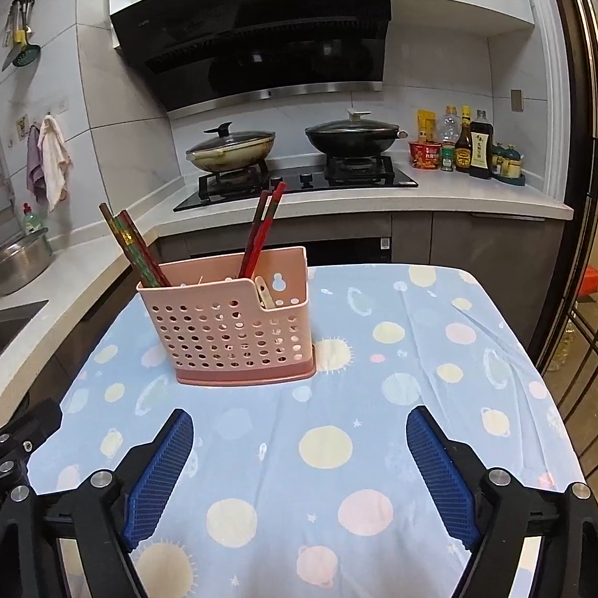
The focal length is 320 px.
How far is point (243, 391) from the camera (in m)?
0.38
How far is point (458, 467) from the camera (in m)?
0.07
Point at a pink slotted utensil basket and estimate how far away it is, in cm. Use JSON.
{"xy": [213, 326], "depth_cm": 33.3}
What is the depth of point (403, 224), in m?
0.81
